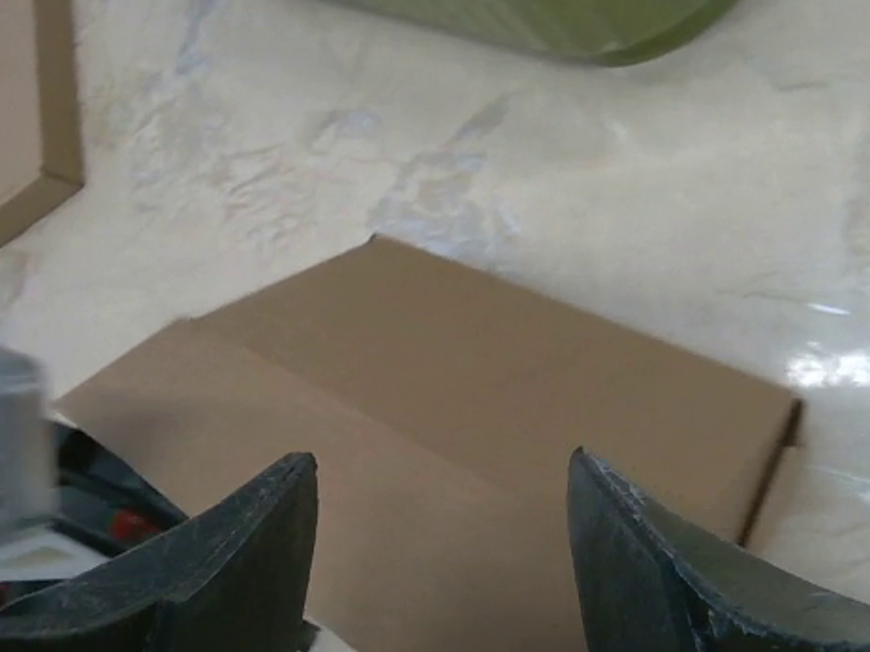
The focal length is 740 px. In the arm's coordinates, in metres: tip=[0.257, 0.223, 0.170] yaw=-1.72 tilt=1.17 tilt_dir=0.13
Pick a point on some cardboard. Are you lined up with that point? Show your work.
Cardboard: at (440, 388)
Going straight down, the gripper lands at: (544, 482)
Error right in the image ≈ -0.042 m
Error up in the image ≈ 0.032 m
Image right, in the arm's axes = (cos(yaw), sin(yaw)) = (cos(-1.72), sin(-1.72)) = (-0.149, -0.989)
Image up, in the arm's axes = (-sin(yaw), cos(yaw)) = (0.989, -0.149)
Move = error right × image right + error up × image up = -0.042 × (-0.149, -0.989) + 0.032 × (0.989, -0.149) = (0.038, 0.037) m
Goal = tip + move = (0.257, 0.223) + (0.038, 0.037) = (0.295, 0.260) m
Length of the move = √(0.038² + 0.037²) = 0.053 m
Lined up (within 0.02 m)? 0.053 ≥ 0.02, so no
